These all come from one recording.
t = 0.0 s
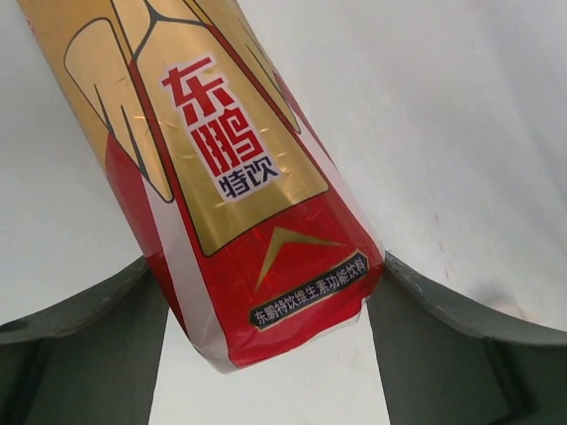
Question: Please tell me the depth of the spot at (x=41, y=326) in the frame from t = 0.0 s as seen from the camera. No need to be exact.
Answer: 7 cm

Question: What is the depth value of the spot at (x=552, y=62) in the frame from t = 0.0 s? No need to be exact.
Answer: 20 cm

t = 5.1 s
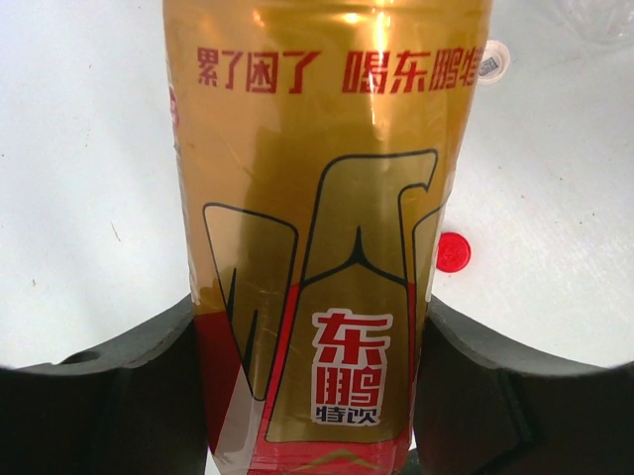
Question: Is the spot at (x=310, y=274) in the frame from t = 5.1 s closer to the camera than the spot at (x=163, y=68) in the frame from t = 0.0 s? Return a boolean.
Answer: true

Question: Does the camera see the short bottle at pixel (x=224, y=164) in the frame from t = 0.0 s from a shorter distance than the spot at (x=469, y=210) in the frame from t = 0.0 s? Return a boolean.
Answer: true

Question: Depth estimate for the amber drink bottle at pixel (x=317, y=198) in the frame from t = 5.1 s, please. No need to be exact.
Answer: 8 cm

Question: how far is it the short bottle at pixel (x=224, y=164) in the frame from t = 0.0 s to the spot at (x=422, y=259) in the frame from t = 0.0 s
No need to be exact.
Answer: 15 cm

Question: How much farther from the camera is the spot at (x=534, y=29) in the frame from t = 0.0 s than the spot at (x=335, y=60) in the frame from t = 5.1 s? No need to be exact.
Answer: 13 cm

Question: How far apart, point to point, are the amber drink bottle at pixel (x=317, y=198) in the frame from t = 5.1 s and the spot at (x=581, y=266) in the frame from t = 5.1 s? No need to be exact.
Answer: 28 cm

